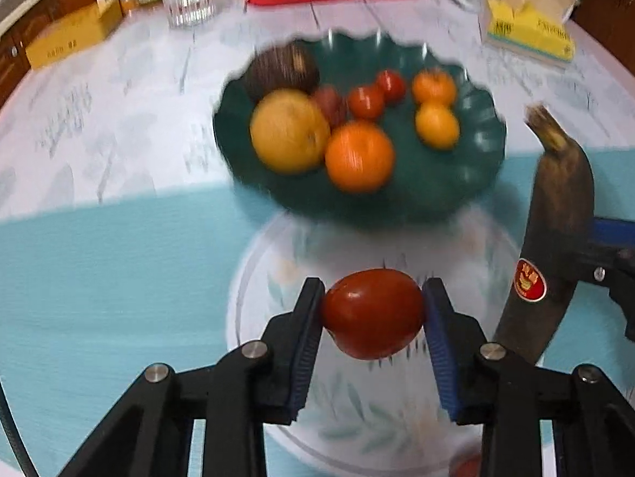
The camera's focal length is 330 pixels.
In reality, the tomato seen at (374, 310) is 34 millimetres wide.
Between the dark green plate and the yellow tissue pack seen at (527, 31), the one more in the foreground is the dark green plate.
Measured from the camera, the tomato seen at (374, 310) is 103 millimetres away.
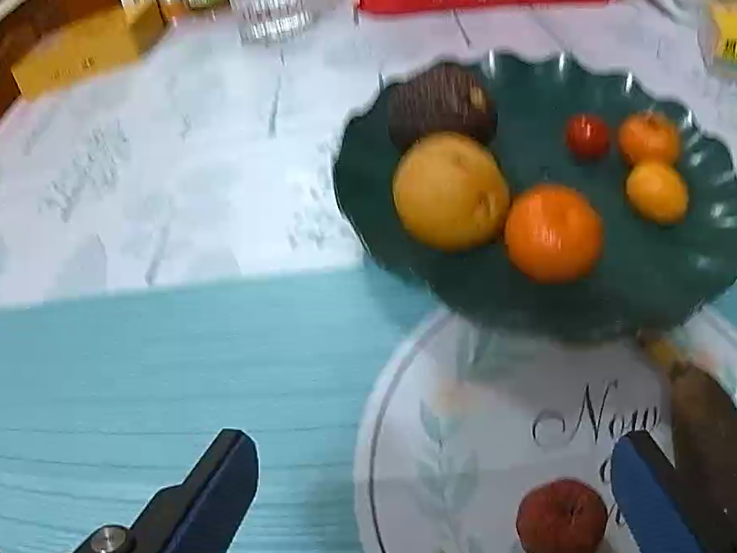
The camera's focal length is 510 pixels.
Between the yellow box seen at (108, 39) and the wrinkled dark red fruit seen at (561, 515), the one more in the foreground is the wrinkled dark red fruit.
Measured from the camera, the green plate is 236 millimetres away.
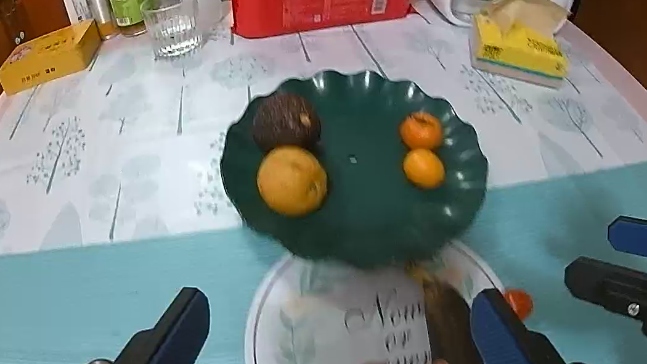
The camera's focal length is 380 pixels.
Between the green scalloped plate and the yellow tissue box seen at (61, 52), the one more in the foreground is the green scalloped plate.
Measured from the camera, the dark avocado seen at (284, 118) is 302 millimetres away.
